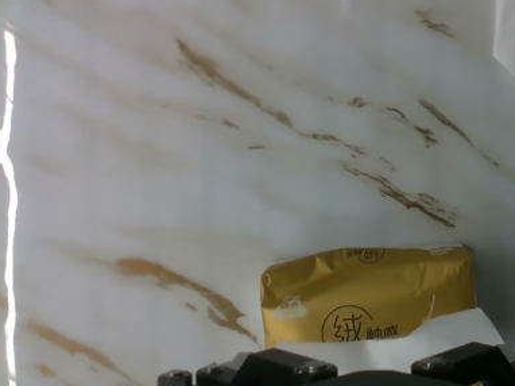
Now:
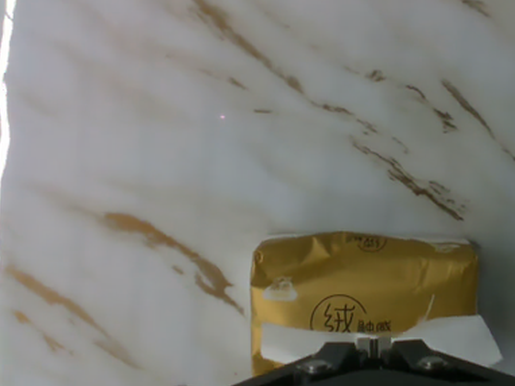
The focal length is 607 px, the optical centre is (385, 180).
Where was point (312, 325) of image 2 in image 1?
[323, 338]
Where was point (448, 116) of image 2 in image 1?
[428, 132]
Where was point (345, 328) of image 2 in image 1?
[355, 337]
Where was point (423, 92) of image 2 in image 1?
[403, 112]
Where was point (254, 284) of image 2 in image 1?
[264, 305]
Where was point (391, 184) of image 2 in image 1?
[383, 200]
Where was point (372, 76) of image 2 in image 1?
[354, 103]
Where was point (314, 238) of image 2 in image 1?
[317, 257]
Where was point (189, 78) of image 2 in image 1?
[184, 125]
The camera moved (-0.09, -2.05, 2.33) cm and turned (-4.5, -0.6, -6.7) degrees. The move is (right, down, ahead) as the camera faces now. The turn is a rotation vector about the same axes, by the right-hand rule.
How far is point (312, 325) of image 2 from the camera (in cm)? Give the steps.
In image 1: (323, 338)
Lens distortion: small
Without the rotation = (323, 338) rotated by (4.5, 0.6, 6.7) degrees = (315, 280)
Disparity in y = 280 - 325 = -45 px
Pixels from centre = 280 - 180 = 100 px
Depth = (focal length * move down - pixels from centre * move ahead) / disparity = (607 * (-2.05) - 100 * 2.33) / (-45) = (-1244.35 - 233) / (-45) = -1477.35 / (-45) = 32.8 cm
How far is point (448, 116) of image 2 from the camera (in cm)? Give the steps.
In image 1: (428, 132)
Lens distortion: small
Without the rotation = (428, 132) rotated by (4.5, 0.6, 6.7) degrees = (443, 89)
Disparity in y = 89 - 116 = -27 px
Pixels from centre = 89 - 180 = -91 px
Depth = (focal length * move down - pixels from centre * move ahead) / disparity = (607 * (-2.05) - (-91) * 2.33) / (-27) = (-1244.35 - (-212.03)) / (-27) = -1032.32 / (-27) = 38.2 cm
